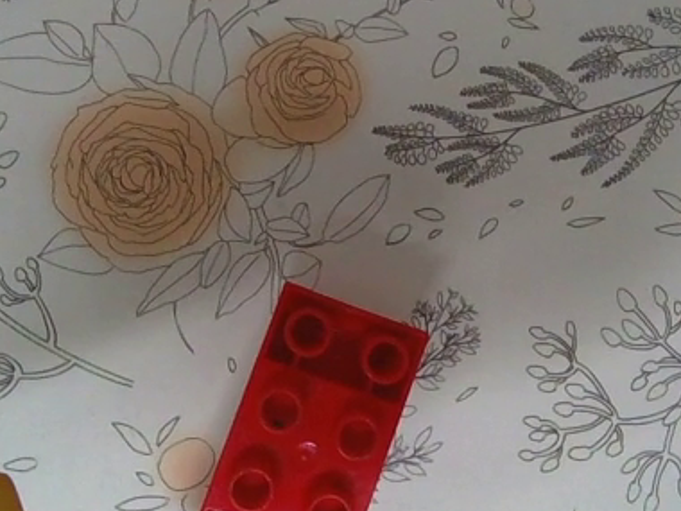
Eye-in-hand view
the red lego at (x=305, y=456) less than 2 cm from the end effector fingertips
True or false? false
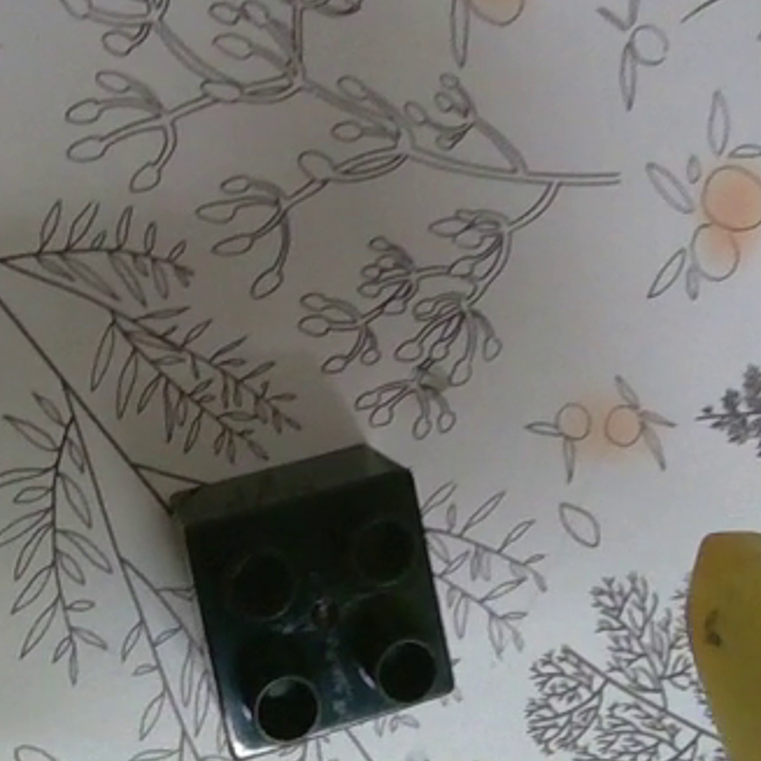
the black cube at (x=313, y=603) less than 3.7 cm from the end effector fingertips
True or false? true
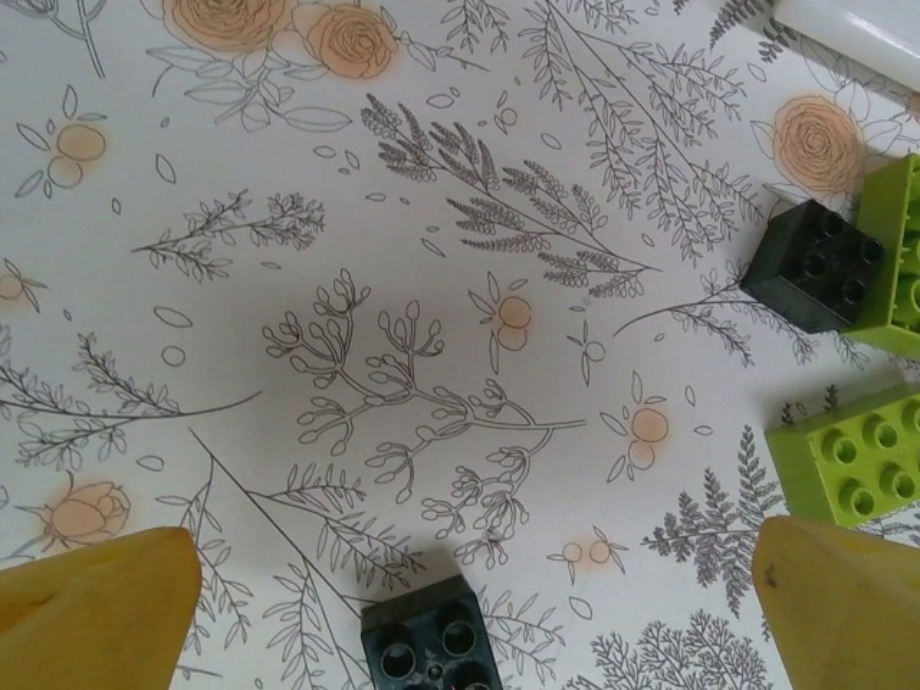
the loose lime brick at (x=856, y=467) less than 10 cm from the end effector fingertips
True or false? false
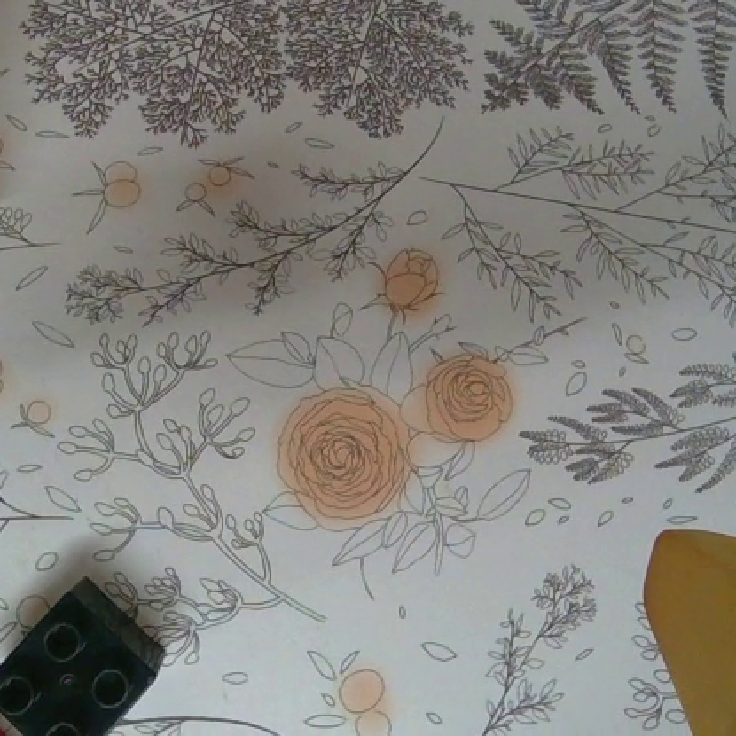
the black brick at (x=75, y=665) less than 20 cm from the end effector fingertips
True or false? true
